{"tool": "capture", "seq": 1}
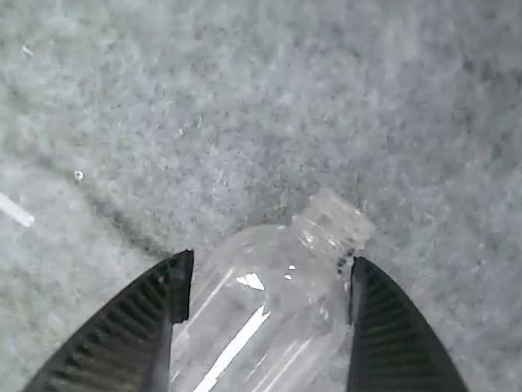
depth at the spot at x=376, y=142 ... 14.4 cm
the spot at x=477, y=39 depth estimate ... 14.0 cm
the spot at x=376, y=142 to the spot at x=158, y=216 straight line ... 7.3 cm
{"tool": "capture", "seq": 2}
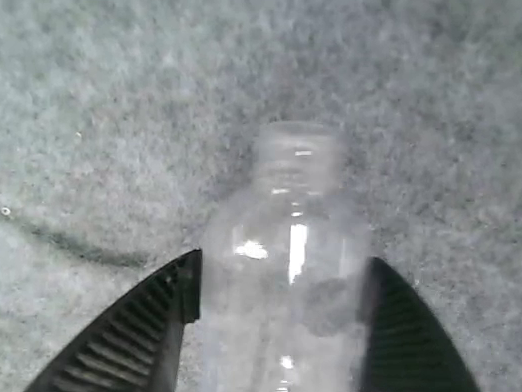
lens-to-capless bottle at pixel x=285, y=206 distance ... 12.4 cm
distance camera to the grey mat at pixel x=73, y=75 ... 12.2 cm
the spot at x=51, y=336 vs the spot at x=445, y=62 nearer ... the spot at x=445, y=62
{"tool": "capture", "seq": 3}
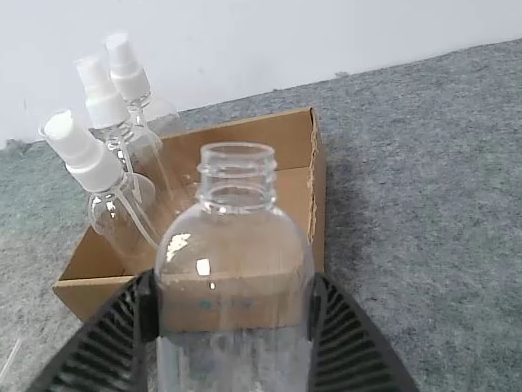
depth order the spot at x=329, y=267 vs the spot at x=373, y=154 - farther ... the spot at x=373, y=154
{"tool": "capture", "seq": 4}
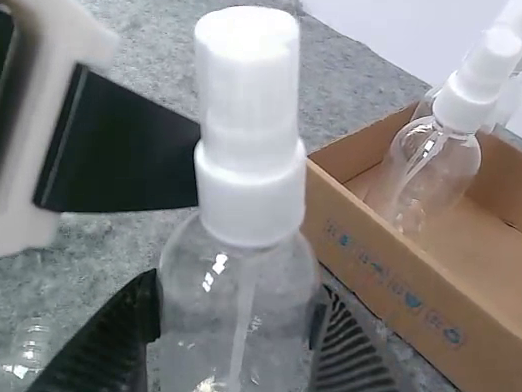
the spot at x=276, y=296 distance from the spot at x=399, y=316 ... 16.9 cm
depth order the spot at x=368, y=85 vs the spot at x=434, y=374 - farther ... the spot at x=368, y=85
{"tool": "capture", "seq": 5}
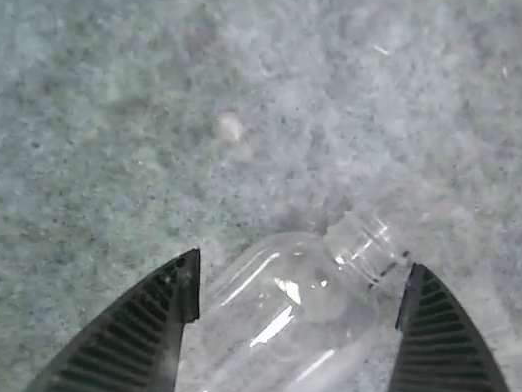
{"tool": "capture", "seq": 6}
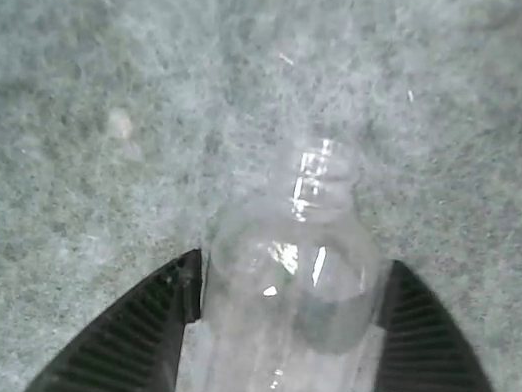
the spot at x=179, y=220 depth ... 13.2 cm
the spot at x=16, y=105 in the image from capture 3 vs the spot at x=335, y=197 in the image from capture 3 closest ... the spot at x=335, y=197 in the image from capture 3
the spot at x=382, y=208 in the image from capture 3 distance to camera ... 31.2 cm
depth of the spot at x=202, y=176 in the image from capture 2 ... 13.1 cm
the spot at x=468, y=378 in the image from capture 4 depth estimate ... 23.2 cm
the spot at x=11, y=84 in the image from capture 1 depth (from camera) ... 13.5 cm
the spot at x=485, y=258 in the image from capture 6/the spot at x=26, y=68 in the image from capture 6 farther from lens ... the spot at x=485, y=258 in the image from capture 6
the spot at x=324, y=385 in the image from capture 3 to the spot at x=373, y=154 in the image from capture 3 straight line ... 28.6 cm
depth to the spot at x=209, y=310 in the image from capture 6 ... 13.4 cm
